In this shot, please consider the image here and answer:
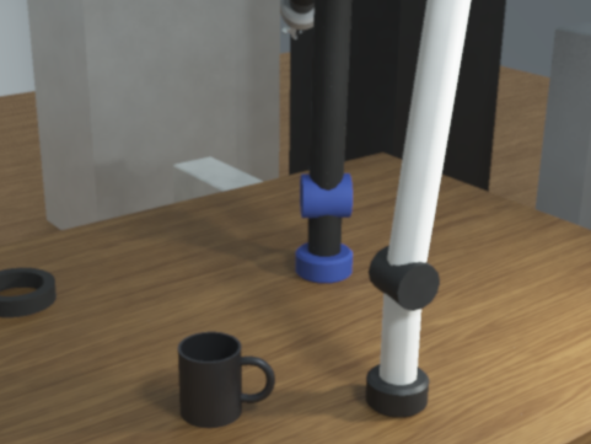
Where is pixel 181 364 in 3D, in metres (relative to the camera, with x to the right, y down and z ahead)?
(-0.120, 0.150, 1.027)

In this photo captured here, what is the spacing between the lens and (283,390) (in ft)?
3.642

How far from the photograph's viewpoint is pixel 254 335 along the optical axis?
4.037ft

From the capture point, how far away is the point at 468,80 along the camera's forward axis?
2.651 m

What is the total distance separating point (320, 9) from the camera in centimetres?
122.6

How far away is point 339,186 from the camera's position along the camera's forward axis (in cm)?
133.6

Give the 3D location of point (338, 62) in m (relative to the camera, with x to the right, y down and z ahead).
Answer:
(0.055, -0.205, 1.252)

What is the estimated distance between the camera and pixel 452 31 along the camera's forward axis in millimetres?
930

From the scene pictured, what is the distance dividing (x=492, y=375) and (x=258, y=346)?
0.283 metres

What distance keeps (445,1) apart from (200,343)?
44.6 cm

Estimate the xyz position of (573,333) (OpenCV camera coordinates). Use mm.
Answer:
(353, 142, 1244)

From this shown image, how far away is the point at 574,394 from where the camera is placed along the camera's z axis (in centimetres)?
111.1

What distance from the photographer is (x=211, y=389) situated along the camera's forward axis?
1.020 meters

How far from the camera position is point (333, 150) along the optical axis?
130.7 centimetres
